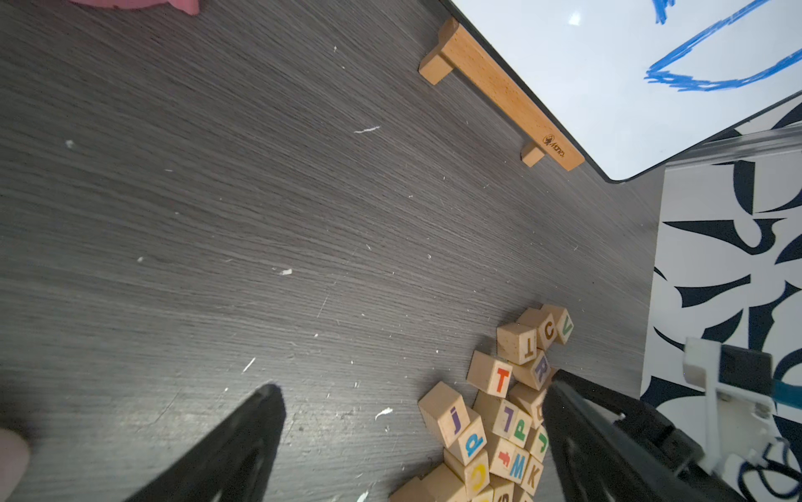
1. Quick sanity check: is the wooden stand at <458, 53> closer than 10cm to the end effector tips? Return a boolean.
false
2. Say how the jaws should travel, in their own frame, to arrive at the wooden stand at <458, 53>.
right 3.8cm, up 11.1cm, forward 18.1cm
